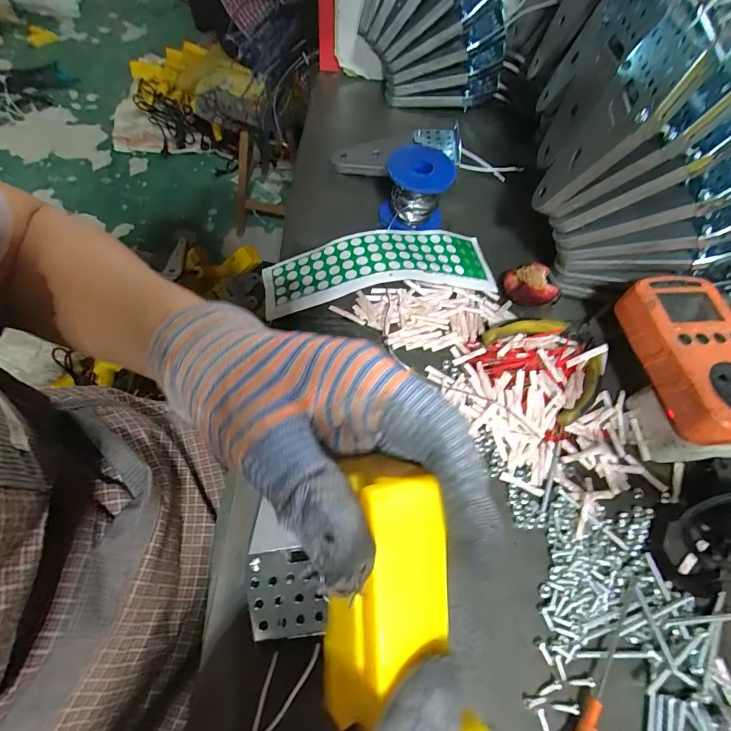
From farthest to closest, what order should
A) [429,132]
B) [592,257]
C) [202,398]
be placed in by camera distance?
[429,132] > [592,257] > [202,398]

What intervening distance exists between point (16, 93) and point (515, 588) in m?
2.27

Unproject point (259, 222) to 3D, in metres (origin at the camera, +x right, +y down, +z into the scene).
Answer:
(-0.382, -0.513, 1.447)

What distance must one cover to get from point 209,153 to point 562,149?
1634 mm

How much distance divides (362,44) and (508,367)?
44.4 centimetres

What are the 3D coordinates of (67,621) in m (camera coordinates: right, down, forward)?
(-0.181, 0.156, 0.246)

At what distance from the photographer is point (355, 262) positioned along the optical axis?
354 mm

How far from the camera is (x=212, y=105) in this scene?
0.99m

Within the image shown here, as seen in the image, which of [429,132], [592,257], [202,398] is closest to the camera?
[202,398]

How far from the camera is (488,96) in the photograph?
0.53m

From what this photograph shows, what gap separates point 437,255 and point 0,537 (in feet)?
1.16

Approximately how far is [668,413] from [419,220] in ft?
0.88

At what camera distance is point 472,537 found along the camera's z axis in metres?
0.12

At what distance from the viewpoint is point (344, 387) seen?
13.7 centimetres

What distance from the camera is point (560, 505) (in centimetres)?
28.8

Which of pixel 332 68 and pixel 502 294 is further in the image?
pixel 332 68

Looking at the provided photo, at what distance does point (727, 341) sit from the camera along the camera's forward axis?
0.29 metres

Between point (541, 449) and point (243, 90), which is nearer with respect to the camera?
point (541, 449)

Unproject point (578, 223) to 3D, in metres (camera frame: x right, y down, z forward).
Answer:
(0.177, -0.118, 0.335)

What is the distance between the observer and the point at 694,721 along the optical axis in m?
0.23

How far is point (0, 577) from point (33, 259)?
165 mm

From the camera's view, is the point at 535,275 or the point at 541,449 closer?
the point at 541,449

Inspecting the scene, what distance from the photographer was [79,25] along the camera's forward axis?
182.1cm
